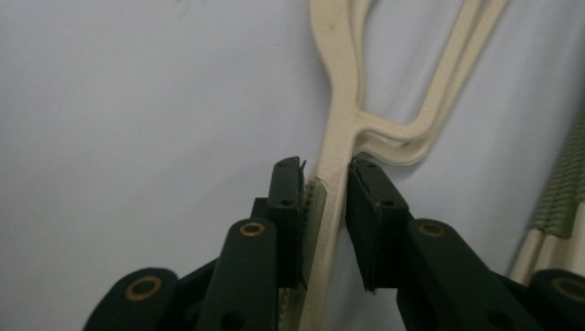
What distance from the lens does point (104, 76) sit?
5.78 inches

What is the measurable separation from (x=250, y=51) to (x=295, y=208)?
96 millimetres

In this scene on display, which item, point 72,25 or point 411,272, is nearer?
point 411,272

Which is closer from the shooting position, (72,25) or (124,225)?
(124,225)

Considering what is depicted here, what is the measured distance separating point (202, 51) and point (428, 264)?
0.135 metres

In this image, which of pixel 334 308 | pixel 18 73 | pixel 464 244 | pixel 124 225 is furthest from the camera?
pixel 18 73

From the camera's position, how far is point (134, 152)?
0.131 meters

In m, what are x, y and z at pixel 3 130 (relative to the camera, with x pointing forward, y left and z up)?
(0.142, 0.139, 0.017)

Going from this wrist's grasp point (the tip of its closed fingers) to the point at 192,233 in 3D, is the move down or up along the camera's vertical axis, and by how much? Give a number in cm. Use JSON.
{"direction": "down", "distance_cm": 1.9}

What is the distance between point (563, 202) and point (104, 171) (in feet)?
0.581

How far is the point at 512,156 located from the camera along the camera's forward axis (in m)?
0.113

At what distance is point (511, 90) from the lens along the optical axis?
0.122 meters

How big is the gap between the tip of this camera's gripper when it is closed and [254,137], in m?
0.035

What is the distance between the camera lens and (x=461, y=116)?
121 mm

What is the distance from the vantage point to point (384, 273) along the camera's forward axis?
0.077 meters

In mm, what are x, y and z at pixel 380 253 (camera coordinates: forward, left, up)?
(75, -22, -22)

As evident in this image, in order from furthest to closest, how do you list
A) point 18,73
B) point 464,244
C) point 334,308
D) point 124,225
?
1. point 18,73
2. point 124,225
3. point 334,308
4. point 464,244

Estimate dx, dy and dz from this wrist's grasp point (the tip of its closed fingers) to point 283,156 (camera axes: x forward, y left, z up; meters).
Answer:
(0.010, 0.013, 0.011)

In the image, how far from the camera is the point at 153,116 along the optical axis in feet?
0.446

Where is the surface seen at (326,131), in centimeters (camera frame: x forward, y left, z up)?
(9.6, -1.1, 1.1)

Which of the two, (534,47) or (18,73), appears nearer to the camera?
(534,47)

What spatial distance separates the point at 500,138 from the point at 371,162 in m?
0.057

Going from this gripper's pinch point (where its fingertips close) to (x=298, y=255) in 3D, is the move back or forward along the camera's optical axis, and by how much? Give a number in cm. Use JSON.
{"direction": "back", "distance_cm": 3.4}

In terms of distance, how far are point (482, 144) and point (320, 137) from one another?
63 mm

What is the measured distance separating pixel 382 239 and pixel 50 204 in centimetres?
13.7

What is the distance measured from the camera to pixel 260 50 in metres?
0.142

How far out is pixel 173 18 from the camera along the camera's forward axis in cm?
15.5
